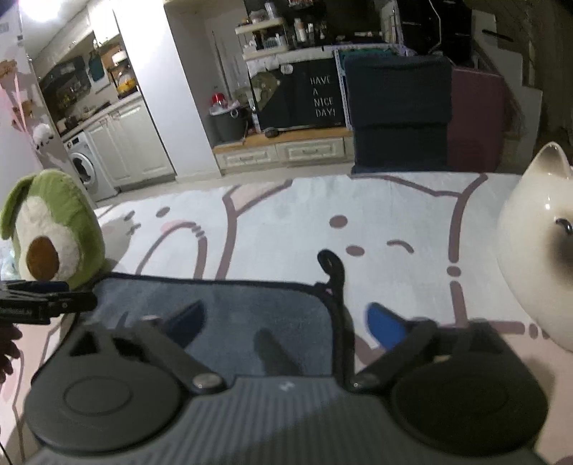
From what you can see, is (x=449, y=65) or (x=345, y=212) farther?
(x=449, y=65)

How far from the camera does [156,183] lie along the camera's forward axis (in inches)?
90.45

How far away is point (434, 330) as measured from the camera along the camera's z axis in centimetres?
7.7

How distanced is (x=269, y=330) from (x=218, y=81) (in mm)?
2307

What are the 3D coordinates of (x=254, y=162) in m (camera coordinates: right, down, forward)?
(-0.241, -0.615, 1.975)

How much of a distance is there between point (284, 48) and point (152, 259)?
1730mm

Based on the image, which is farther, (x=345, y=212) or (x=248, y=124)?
(x=248, y=124)

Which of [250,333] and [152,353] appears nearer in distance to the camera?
[152,353]

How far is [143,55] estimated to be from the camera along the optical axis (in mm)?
1388

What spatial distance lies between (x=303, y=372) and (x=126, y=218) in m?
0.392

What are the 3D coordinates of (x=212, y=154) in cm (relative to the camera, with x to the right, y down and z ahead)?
(-58.6, -70.0, 197.5)

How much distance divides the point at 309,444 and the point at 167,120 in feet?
7.288

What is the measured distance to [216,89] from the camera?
190.3 cm

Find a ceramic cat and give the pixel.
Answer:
(537, 243)

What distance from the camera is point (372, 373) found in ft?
0.195

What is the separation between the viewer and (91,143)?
200.5 centimetres

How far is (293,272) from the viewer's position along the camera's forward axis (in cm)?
24.4

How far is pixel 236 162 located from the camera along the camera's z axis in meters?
1.996
